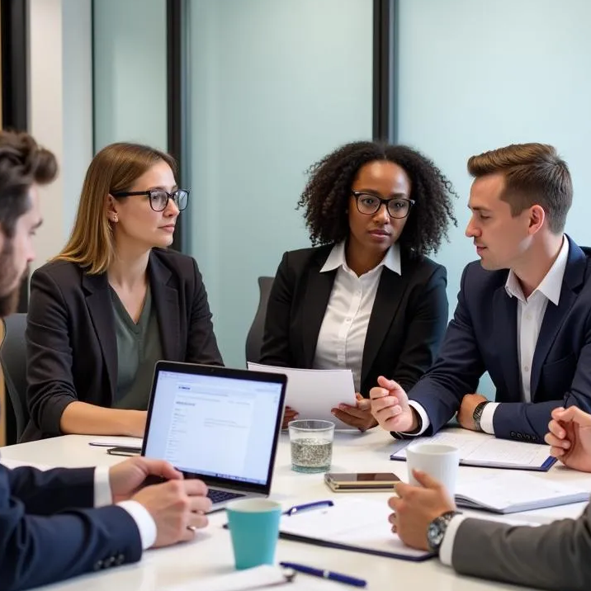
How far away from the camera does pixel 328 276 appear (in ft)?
11.6

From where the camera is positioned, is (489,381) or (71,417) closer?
(71,417)

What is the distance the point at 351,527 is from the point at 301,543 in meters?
0.11

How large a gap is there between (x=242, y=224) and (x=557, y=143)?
1.47 m

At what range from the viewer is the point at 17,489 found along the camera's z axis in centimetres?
200

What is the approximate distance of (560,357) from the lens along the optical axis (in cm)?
282

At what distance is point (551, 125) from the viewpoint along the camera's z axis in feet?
15.0

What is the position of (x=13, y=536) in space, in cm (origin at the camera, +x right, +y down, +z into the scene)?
(-39, 33, 162)

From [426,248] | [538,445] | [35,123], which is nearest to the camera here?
[538,445]

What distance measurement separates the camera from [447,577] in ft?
5.70

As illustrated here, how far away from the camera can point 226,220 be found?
530cm

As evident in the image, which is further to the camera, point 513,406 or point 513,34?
point 513,34

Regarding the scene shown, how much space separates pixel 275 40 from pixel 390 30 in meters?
0.58

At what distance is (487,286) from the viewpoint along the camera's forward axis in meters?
3.03

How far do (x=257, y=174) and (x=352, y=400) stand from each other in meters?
2.62

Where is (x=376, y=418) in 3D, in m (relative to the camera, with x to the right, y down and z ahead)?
(0.19, 0.29, 2.72)

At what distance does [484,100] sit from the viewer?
470cm

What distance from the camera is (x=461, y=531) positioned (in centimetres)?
176

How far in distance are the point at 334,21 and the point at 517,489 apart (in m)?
3.23

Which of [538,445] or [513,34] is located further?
[513,34]

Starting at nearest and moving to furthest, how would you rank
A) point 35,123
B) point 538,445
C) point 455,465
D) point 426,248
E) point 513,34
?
point 455,465, point 538,445, point 426,248, point 513,34, point 35,123

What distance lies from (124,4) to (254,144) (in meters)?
0.95

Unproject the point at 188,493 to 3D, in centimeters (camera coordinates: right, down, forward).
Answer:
(-18, 33, 193)
